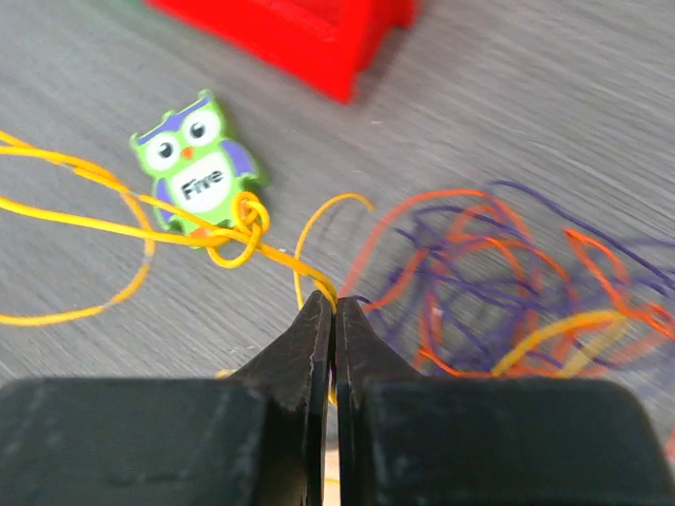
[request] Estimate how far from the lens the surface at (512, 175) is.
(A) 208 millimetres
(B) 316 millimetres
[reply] A
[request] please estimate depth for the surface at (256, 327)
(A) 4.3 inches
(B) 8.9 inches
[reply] B
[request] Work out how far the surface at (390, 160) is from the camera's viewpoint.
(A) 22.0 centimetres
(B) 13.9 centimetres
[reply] A
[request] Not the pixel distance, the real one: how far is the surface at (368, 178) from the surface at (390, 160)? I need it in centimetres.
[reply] 1.4 centimetres
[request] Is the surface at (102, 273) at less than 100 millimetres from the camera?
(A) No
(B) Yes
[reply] A
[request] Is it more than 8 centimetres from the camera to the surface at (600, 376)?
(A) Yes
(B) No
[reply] A
